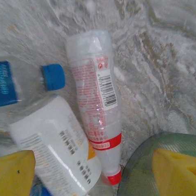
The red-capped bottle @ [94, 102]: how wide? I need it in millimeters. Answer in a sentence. I'd estimate 50 mm.
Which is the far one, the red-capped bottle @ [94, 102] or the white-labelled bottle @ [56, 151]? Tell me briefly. Farther: the red-capped bottle
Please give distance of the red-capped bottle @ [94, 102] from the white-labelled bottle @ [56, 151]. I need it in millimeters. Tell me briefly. Approximately 69 mm.
